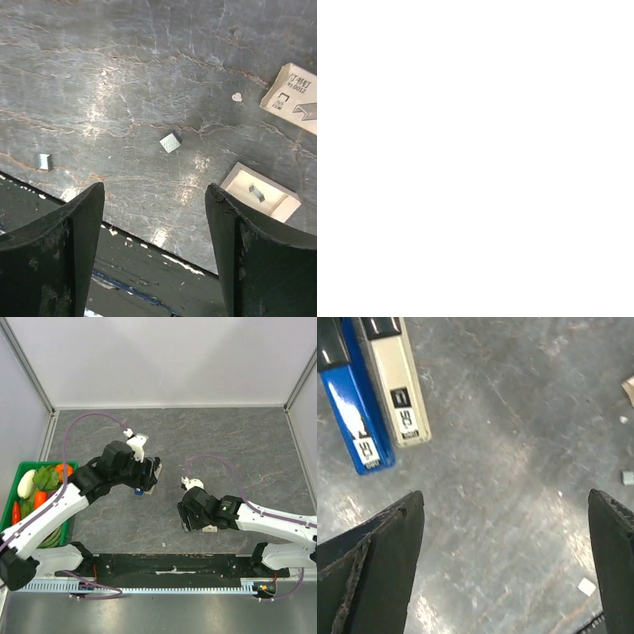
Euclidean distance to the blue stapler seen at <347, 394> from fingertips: 18.8 cm
